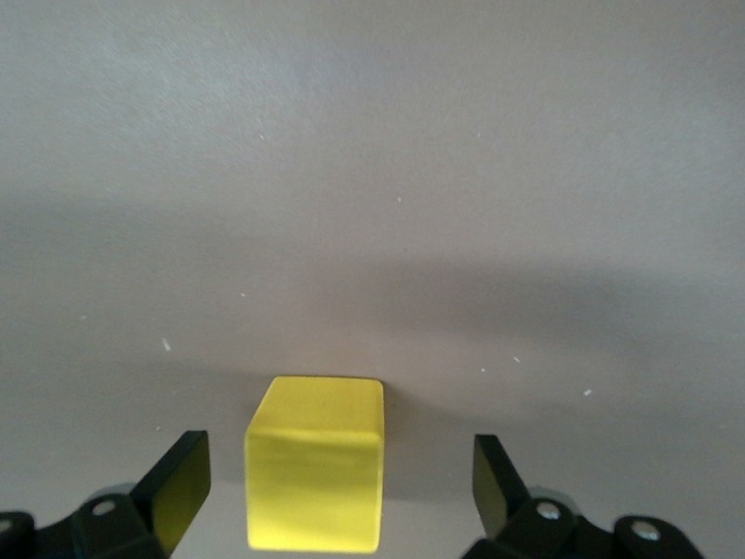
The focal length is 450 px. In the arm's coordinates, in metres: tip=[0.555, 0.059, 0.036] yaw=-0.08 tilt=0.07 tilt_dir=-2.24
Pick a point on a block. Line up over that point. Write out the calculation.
Block: pixel (313, 478)
Spot straight below the gripper: (345, 445)
Offset right in the picture ≈ -0.011 m
Offset up in the picture ≈ -0.011 m
Picture right, in the arm's axes = (cos(yaw), sin(yaw)) = (cos(-0.08), sin(-0.08)) = (0.997, -0.080)
Picture up, in the arm's axes = (-sin(yaw), cos(yaw)) = (0.080, 0.997)
Move = offset right × picture right + offset up × picture up = -0.011 × (0.997, -0.080) + (-0.011) × (0.080, 0.997) = (-0.012, -0.010) m
Goal = tip + move = (0.555, 0.059) + (-0.012, -0.010) = (0.543, 0.049) m
Distance to move = √((-0.012)² + (-0.010)²) = 0.016 m
Lined up before the move (within 0.02 m)? 0.016 < 0.02, so yes
